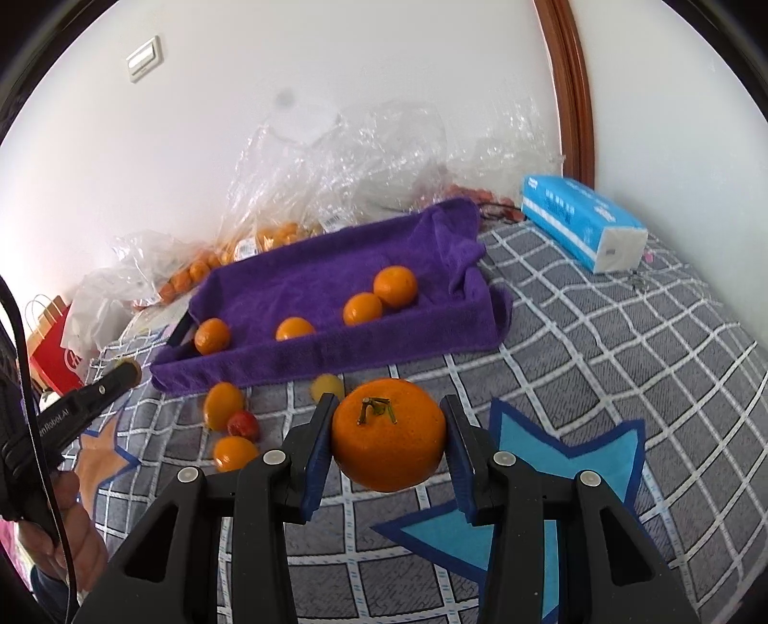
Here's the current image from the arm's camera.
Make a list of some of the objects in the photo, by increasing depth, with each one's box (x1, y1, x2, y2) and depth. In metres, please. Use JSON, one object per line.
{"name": "small red fruit", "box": [227, 410, 260, 441], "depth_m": 0.182}
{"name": "blue tissue pack", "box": [523, 176, 648, 274], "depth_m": 0.215}
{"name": "purple towel-covered tray", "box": [151, 199, 512, 395], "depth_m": 0.313}
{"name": "clear plastic bag", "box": [216, 96, 562, 264], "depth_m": 0.413}

